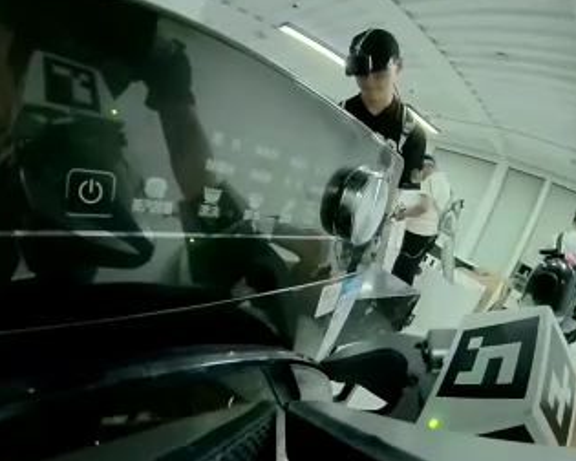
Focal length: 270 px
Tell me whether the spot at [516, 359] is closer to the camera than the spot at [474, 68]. yep
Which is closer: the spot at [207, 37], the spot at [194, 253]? the spot at [207, 37]
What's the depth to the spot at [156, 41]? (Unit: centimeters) 9.0cm
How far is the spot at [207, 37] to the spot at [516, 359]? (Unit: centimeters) 20.2cm
